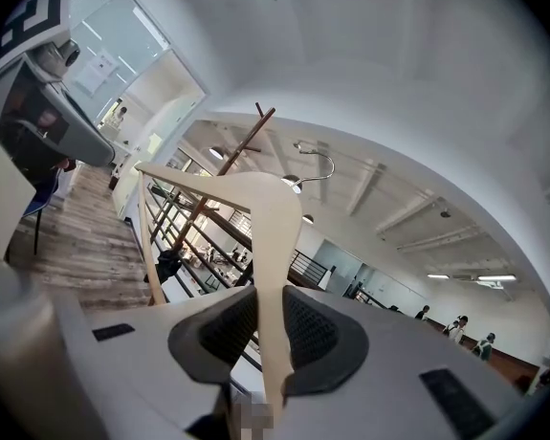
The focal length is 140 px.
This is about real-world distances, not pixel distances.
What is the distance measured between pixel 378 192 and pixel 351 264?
351.4 cm

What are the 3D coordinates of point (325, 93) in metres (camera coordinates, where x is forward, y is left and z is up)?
(1.212, -0.559, 1.373)

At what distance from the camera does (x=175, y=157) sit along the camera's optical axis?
4547 millimetres

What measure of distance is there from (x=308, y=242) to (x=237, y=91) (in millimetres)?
5951

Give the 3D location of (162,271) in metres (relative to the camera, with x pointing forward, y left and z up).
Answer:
(0.586, 0.555, -0.258)

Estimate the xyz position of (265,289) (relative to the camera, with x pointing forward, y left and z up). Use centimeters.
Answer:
(10.4, 0.7, -5.3)

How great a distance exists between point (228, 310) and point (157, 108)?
14.969ft

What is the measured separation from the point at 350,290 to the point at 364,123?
6480mm

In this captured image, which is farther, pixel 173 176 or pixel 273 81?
pixel 273 81

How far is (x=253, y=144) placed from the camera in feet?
15.924

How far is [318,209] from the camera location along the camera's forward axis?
246.89 inches

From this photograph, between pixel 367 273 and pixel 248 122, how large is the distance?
680.5 cm

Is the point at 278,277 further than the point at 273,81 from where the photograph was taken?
No

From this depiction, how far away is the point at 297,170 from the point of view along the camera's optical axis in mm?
5282

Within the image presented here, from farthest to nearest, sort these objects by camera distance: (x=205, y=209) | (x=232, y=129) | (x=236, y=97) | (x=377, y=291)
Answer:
(x=377, y=291)
(x=232, y=129)
(x=236, y=97)
(x=205, y=209)

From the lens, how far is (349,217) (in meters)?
5.826

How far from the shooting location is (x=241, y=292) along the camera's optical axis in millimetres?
97

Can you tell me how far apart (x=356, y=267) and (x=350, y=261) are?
1.184ft

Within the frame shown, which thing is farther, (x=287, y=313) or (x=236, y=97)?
(x=236, y=97)

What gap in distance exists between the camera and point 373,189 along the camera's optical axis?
3.695 metres

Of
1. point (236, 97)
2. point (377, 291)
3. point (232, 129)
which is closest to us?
point (236, 97)

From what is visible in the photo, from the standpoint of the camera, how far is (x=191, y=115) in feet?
5.687

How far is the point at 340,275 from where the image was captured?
586.9 cm
